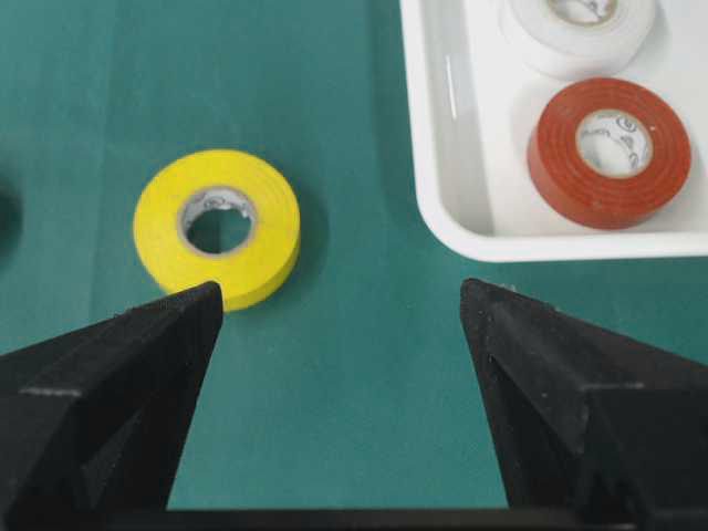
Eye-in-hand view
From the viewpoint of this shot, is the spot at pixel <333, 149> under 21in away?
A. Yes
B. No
A. Yes
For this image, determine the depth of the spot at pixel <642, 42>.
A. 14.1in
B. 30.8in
A. 14.1in
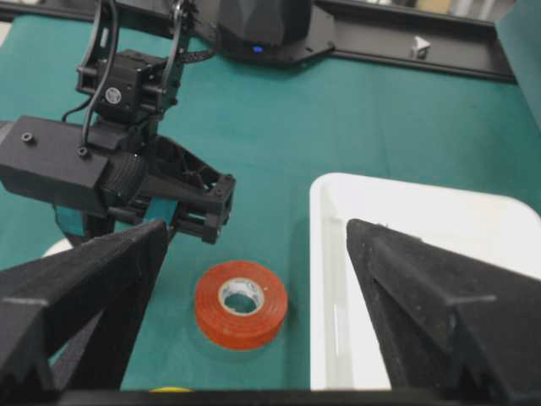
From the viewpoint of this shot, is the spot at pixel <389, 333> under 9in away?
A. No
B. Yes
B. Yes
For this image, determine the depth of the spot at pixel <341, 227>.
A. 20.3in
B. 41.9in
A. 20.3in
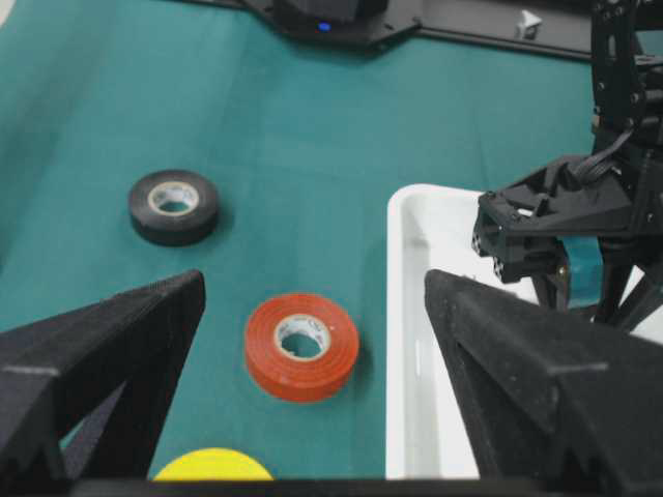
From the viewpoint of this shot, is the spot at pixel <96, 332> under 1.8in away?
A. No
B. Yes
A. No
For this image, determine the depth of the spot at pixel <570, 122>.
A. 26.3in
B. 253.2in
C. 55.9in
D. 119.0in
A. 26.3in
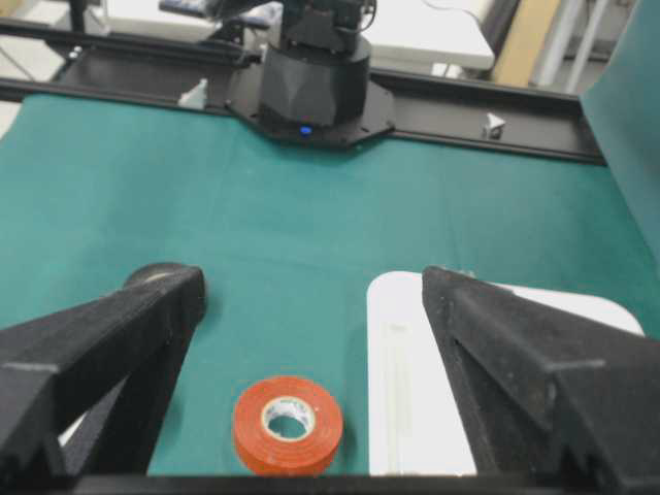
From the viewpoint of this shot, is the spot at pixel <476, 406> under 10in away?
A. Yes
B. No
A. Yes
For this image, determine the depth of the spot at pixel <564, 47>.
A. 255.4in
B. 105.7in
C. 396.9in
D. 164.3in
B. 105.7in
